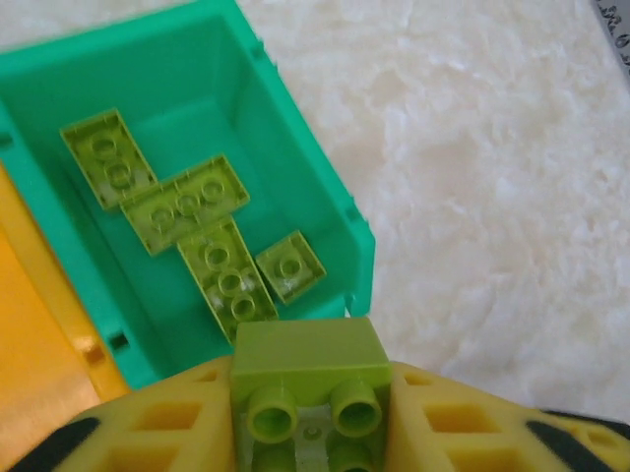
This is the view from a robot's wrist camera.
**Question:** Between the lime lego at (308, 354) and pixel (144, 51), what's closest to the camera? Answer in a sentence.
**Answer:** The lime lego at (308, 354) is the nearer one.

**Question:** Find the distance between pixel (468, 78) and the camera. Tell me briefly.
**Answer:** Around 318 millimetres.

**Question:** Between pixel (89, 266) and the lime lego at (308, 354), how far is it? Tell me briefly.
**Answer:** roughly 108 millimetres

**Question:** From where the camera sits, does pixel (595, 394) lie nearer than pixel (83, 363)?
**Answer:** No

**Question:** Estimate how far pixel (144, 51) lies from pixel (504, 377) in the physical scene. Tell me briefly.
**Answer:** About 308 millimetres.

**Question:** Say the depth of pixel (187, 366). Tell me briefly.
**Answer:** 221 millimetres, roughly.

